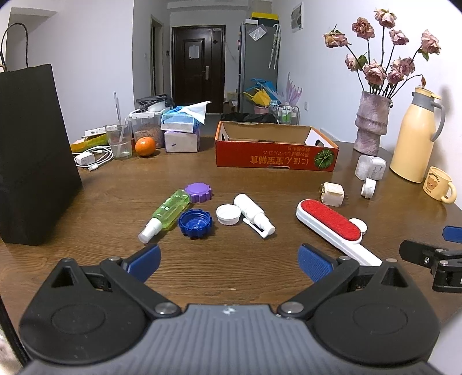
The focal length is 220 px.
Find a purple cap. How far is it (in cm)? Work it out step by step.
Position in the image: (199, 191)
Opposite edges: (187, 193), (211, 191)
Span in pixels = sqrt((211 - 187)^2 + (193 - 191)^2) = 24 px
True span: about 4.8 cm
Distance from the camera = focal length * true span / span in pixels = 220 * 4.8 / 24 = 44.0 cm
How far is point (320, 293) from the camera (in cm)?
6.7
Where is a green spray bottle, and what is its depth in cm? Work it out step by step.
Position in the image: (164, 216)
Opposite edges: (156, 210), (171, 224)
Span in pixels = sqrt((171 - 156)^2 + (224 - 210)^2) = 21 px
True span: about 3.3 cm
Distance from the camera = focal length * true span / span in pixels = 220 * 3.3 / 21 = 34.6 cm
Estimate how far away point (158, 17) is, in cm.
278.8
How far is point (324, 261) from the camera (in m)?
0.105
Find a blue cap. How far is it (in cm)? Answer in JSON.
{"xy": [195, 223], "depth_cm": 35.4}
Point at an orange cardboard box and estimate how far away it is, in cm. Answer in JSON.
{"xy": [241, 145], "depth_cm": 52.2}
